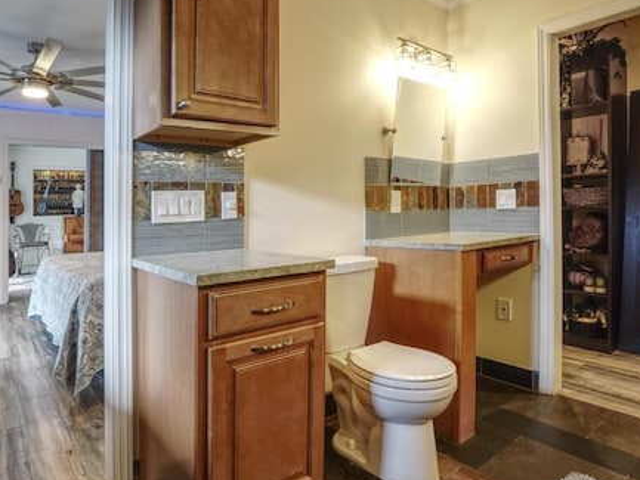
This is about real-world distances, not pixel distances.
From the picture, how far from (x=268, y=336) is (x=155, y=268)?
444 mm

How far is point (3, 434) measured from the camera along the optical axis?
203 centimetres

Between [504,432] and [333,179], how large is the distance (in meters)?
1.46

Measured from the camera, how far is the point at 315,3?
7.12 feet

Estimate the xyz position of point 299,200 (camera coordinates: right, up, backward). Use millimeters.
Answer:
(-111, 201, -2170)

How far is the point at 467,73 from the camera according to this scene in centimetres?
287

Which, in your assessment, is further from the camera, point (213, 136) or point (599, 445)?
point (599, 445)

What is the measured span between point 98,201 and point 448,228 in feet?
17.0

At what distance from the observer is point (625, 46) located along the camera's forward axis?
3400 millimetres

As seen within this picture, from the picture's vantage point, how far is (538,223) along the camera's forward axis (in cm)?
261

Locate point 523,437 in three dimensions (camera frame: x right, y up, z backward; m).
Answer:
(0.92, -0.90, -2.14)

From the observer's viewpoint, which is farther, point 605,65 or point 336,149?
point 605,65

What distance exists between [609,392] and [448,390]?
1.56 meters

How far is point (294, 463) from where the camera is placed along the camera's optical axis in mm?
1477

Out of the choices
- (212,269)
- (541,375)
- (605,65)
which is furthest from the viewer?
(605,65)

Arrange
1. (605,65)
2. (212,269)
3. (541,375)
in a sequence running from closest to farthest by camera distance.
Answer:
1. (212,269)
2. (541,375)
3. (605,65)

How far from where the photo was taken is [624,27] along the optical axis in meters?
3.40

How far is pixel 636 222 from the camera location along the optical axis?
3370mm

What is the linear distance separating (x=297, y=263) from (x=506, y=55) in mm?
2086

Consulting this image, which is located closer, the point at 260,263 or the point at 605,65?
the point at 260,263

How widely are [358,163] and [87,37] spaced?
2322 millimetres

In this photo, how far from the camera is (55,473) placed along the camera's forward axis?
5.74 feet

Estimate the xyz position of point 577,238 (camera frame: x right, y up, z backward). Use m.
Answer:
(1.95, 0.02, -3.55)
